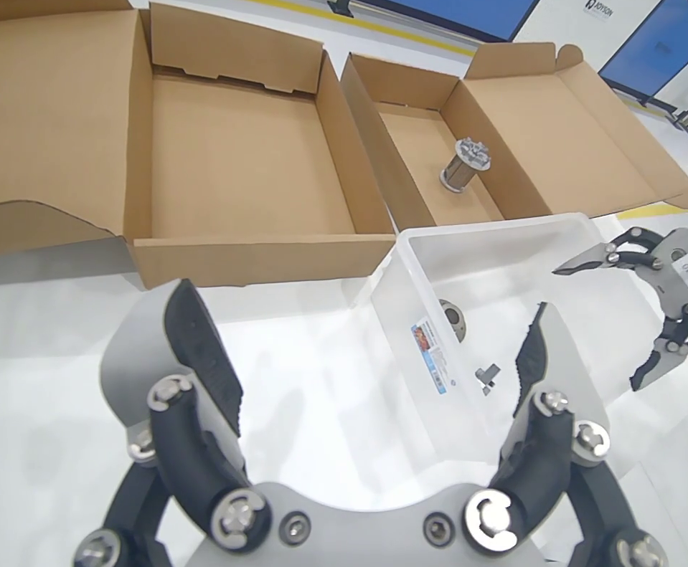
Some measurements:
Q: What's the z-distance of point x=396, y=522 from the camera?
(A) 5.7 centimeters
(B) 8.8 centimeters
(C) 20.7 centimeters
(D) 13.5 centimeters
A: A
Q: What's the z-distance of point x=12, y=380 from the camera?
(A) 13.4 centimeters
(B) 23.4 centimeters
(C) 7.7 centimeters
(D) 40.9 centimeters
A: B
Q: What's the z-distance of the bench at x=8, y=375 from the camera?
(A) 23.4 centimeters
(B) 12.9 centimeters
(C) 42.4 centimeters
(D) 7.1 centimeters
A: A
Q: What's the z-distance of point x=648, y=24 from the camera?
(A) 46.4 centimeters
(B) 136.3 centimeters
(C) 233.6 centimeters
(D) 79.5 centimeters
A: C
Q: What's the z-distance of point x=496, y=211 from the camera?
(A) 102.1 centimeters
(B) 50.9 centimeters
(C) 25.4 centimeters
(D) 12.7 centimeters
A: B
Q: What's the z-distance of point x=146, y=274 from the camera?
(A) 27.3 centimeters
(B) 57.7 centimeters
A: A
